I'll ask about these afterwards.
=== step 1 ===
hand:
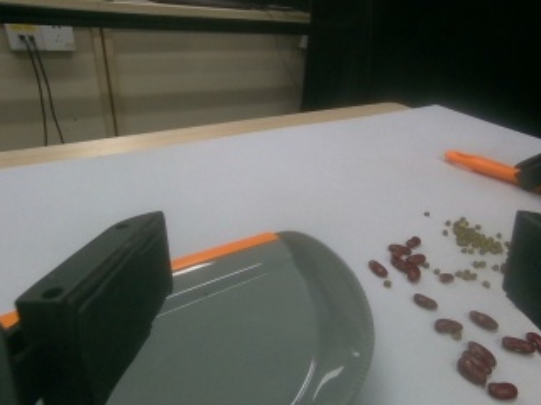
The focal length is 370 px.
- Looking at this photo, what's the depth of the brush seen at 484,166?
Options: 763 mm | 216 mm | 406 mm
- 406 mm
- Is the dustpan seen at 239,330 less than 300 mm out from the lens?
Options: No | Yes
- Yes
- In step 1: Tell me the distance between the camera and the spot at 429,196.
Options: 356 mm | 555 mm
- 356 mm
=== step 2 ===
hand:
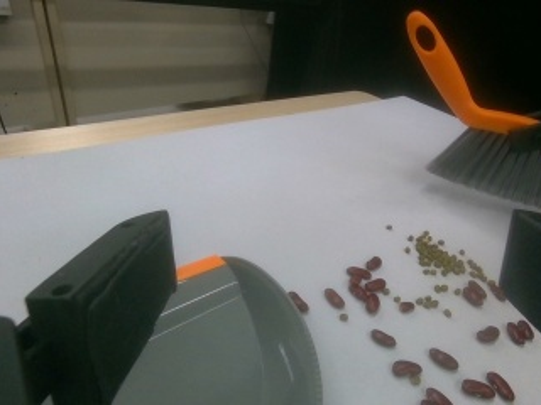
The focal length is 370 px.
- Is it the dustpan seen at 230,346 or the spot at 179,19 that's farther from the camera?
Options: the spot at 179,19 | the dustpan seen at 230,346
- the spot at 179,19
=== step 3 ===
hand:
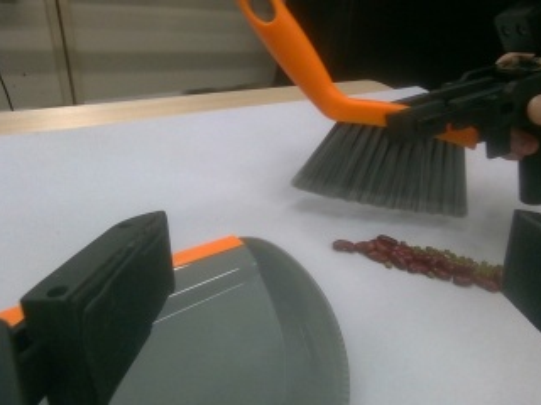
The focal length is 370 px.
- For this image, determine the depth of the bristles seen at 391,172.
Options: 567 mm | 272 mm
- 272 mm
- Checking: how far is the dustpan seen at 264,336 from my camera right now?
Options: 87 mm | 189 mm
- 189 mm
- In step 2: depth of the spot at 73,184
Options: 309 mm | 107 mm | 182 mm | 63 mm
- 309 mm
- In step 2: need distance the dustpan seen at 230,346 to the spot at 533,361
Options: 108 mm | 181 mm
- 181 mm
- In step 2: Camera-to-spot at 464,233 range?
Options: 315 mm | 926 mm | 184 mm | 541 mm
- 315 mm
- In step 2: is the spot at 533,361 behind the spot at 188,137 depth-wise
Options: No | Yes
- No
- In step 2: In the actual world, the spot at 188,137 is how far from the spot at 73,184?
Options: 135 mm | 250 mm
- 135 mm
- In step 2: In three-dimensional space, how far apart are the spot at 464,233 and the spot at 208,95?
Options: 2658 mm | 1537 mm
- 1537 mm
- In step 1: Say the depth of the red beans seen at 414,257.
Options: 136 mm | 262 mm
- 262 mm
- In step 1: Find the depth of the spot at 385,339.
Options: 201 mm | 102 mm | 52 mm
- 201 mm
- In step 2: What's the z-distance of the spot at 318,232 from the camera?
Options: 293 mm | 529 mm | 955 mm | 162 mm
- 293 mm
